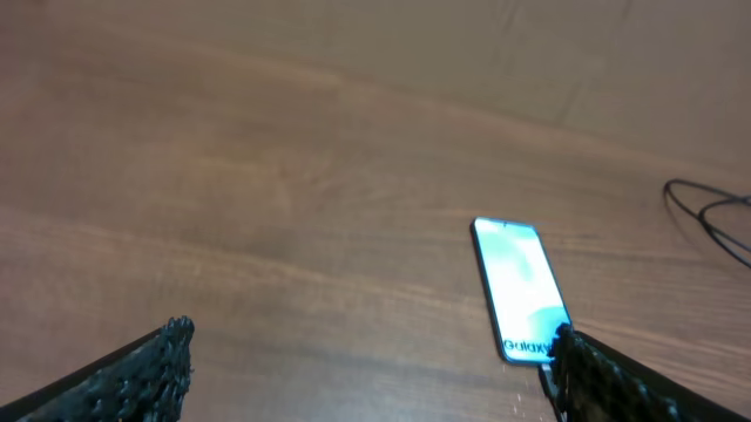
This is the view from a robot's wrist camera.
The sideways correction needed to align the end effector with the phone located at <528, 310> is 5 inches to the right.
The camera's distance to the phone located at <528, 310> comes out to 13 inches.
